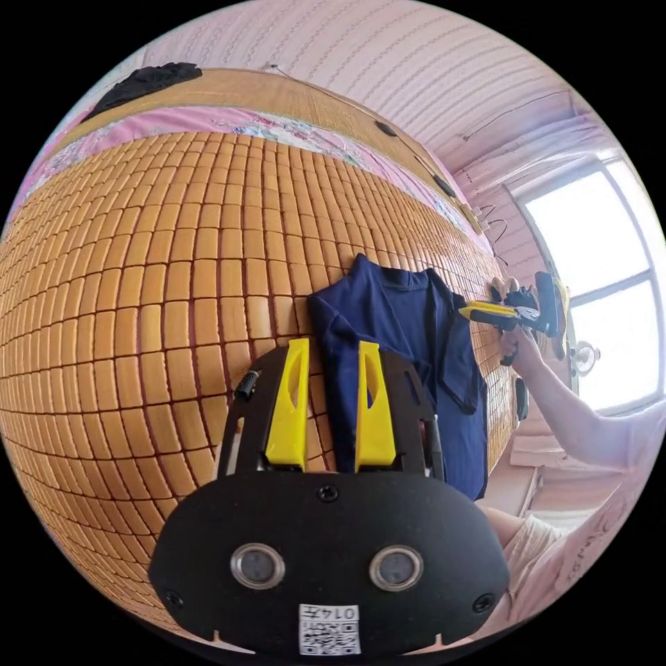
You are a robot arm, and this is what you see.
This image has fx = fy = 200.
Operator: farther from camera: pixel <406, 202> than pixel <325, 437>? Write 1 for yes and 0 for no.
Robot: 1
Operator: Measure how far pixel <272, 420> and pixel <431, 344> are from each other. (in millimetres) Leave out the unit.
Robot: 323
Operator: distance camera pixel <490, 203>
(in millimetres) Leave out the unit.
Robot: 1333
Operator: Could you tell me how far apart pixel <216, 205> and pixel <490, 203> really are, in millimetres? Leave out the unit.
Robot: 2402
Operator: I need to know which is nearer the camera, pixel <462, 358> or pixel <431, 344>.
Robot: pixel <431, 344>
